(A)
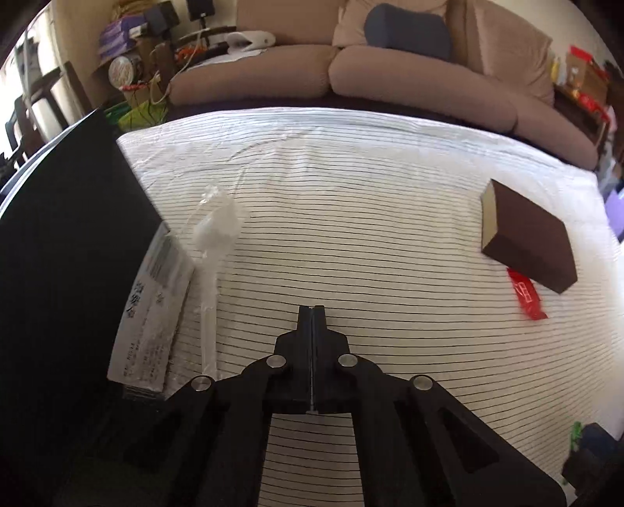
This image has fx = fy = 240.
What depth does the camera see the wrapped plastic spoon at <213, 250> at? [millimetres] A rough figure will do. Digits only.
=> 149
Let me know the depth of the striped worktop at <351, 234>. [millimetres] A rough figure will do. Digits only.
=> 151
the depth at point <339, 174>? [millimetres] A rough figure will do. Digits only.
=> 183
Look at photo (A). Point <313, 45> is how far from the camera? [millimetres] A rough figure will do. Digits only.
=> 761
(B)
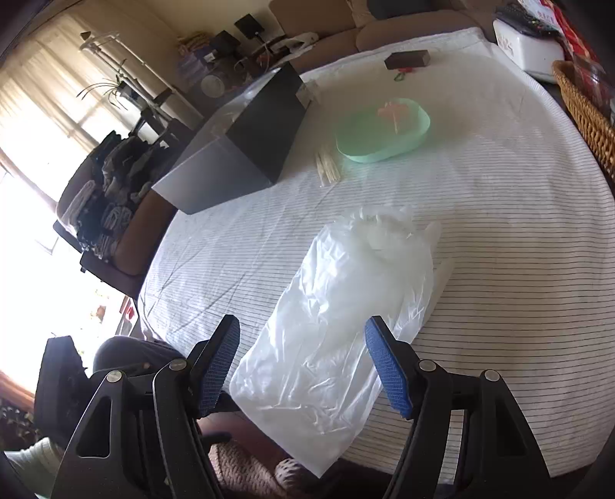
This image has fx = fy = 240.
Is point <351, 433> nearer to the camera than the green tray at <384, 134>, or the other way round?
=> point <351, 433>
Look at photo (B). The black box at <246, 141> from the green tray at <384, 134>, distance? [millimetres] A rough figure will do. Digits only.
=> 198
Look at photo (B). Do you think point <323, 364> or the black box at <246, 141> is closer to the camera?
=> point <323, 364>
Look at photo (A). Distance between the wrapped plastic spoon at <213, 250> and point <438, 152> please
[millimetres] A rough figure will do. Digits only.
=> 215
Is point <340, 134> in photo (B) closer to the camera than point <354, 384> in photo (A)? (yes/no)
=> No
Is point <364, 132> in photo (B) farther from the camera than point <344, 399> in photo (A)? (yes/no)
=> Yes
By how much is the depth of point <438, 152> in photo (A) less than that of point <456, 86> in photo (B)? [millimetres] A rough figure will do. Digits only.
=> 63
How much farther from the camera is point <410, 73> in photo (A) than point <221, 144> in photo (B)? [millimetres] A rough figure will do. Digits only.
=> 221
